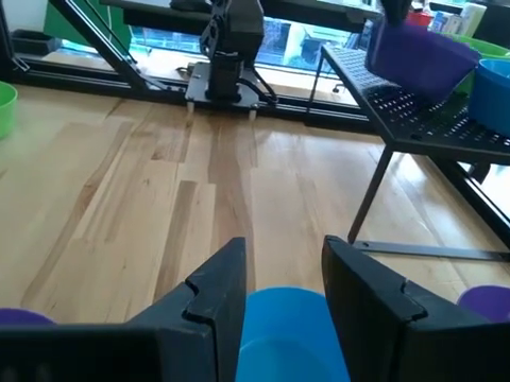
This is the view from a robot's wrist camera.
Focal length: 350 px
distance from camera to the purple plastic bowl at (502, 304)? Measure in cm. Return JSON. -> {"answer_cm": 30.1}
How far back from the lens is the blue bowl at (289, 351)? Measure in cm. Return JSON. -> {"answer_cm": 26.3}
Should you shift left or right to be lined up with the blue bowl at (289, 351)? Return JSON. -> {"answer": "right"}
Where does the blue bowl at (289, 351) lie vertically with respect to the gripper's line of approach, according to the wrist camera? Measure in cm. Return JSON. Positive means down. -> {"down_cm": 15.1}
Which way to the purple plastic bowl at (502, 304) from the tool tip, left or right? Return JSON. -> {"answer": "right"}
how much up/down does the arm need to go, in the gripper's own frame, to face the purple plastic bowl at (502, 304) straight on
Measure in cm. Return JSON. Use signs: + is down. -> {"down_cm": 14.2}
